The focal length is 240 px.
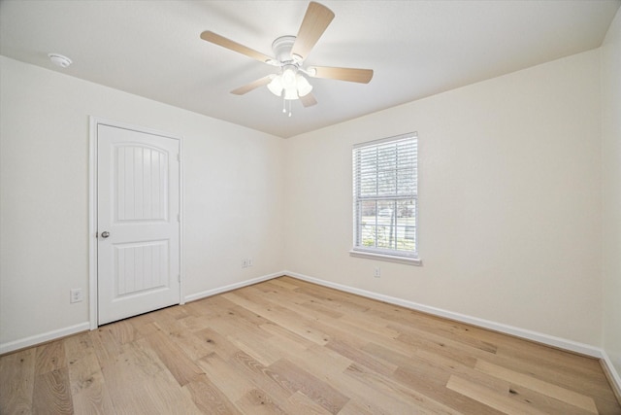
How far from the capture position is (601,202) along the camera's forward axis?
1916 millimetres

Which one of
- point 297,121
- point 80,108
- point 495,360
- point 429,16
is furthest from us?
point 297,121

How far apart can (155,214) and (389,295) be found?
10.1ft

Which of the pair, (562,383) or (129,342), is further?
(129,342)

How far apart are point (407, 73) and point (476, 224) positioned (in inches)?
65.0

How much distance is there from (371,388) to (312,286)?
2.17m

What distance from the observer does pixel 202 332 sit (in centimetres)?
236

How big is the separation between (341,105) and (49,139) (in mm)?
2962

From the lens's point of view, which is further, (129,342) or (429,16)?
(129,342)

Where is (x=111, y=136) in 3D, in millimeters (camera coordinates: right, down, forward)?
(-2130, -756, 2561)

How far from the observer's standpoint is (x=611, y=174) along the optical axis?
68.5 inches

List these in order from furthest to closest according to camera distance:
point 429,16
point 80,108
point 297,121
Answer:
point 297,121, point 80,108, point 429,16

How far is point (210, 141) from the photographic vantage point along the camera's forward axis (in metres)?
3.38

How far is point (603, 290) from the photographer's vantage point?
1.90m

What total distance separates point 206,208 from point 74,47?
1979 millimetres

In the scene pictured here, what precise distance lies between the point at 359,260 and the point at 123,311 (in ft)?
9.37

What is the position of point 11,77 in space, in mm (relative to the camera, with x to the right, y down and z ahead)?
(-2556, -1110, 2047)

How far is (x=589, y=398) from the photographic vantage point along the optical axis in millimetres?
1520

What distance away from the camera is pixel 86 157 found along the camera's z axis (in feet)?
7.93

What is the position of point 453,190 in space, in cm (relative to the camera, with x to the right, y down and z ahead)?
(155, -19, 260)

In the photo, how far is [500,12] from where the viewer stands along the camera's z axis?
5.12ft

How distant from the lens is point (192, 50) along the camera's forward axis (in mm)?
1941

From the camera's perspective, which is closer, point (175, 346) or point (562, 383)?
point (562, 383)
